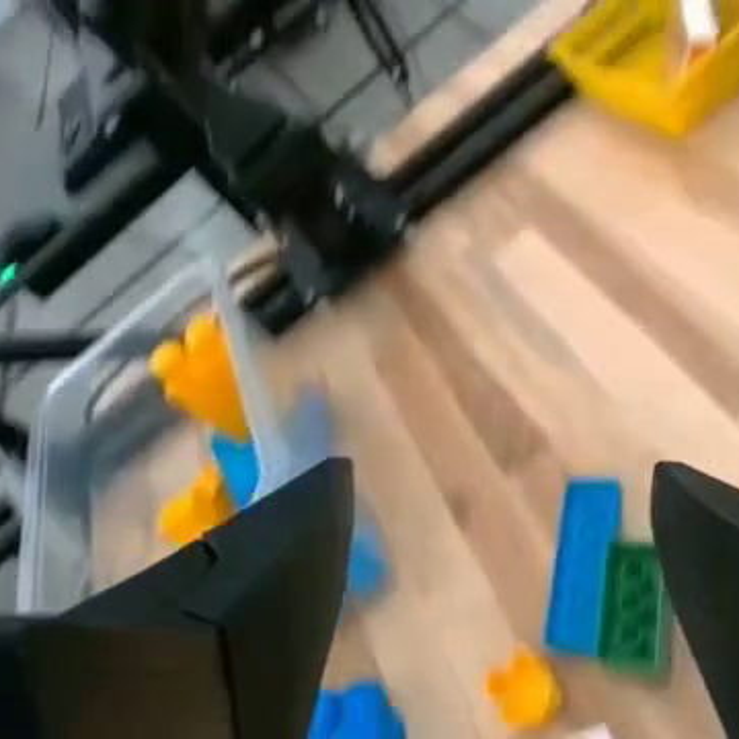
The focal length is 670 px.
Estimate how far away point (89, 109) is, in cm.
103.3
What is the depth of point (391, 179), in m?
0.66
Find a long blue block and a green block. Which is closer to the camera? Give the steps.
Long blue block: at (594, 493), depth ≈ 39.3 cm
Green block: at (631, 647), depth ≈ 32.7 cm
Depths: 32.7 < 39.3
Answer: green block
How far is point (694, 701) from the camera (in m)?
0.32
